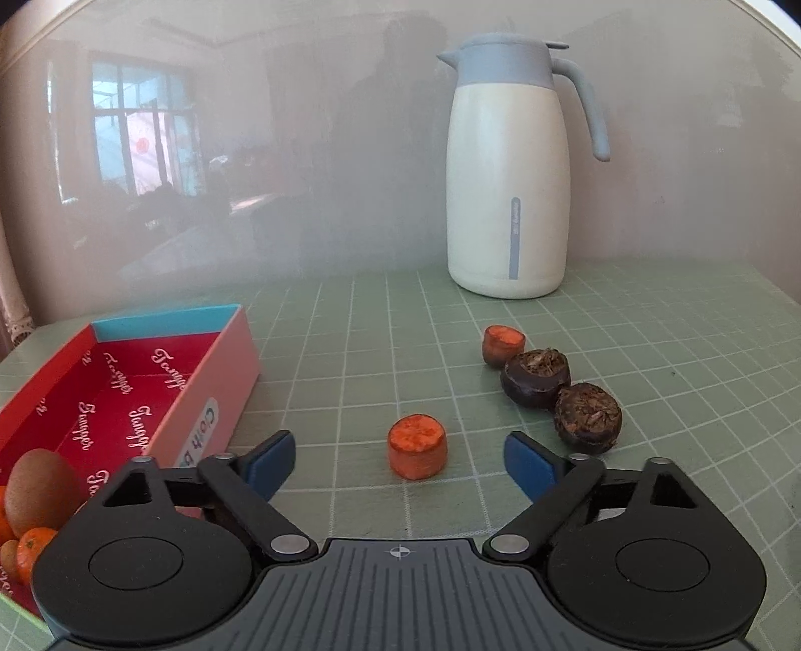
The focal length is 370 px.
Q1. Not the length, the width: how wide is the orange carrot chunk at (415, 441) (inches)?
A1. About 1.1 inches across.

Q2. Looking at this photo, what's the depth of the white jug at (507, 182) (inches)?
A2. Its depth is about 11.6 inches.

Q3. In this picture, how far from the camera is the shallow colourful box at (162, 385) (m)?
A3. Around 0.258 metres.

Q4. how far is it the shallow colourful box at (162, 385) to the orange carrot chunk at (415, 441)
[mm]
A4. roughly 216 millimetres

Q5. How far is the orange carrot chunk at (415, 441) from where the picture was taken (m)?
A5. It's roughly 0.175 metres from the lens.

